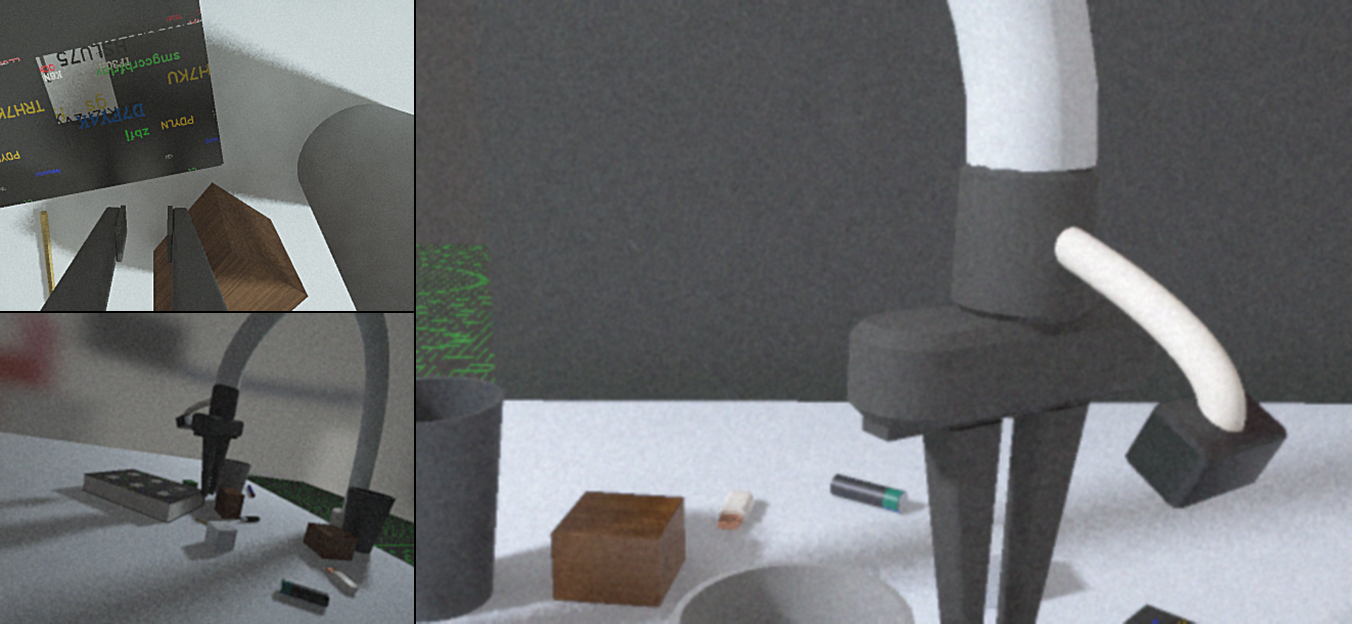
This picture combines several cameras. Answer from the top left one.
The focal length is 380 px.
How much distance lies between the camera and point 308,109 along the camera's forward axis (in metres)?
0.17

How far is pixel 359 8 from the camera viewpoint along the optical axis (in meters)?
0.16

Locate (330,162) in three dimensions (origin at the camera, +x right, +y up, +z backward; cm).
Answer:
(4.7, -0.3, -15.1)

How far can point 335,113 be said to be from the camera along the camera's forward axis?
0.17m

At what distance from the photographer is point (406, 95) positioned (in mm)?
177

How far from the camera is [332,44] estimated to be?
163mm

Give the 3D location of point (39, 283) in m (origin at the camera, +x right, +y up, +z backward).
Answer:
(-0.092, -0.070, -0.197)

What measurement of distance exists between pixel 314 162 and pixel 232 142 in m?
0.04

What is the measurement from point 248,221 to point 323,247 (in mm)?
59

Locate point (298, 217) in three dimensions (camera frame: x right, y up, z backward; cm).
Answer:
(4.6, -3.2, -19.9)

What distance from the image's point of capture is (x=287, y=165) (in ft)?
0.61

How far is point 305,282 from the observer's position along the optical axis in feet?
0.72

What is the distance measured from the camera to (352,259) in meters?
0.12

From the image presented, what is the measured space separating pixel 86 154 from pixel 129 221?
65mm

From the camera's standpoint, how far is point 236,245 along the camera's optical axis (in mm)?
144
